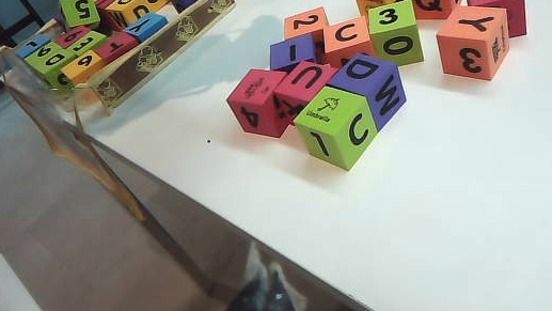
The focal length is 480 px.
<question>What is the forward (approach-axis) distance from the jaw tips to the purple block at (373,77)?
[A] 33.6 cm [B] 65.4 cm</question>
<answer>A</answer>
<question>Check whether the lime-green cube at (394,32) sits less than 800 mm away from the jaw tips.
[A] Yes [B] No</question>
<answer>A</answer>
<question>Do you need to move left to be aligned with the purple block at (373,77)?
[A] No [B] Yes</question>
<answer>A</answer>
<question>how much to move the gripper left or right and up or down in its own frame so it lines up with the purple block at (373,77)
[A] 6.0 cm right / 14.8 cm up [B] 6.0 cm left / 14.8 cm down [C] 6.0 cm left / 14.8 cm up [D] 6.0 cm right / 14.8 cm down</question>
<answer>D</answer>
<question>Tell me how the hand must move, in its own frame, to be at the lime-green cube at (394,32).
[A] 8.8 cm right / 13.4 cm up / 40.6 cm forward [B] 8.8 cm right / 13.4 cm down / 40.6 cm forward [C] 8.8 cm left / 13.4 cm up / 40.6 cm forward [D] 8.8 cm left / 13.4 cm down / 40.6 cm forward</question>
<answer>B</answer>
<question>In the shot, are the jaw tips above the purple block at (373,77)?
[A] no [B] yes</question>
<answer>A</answer>
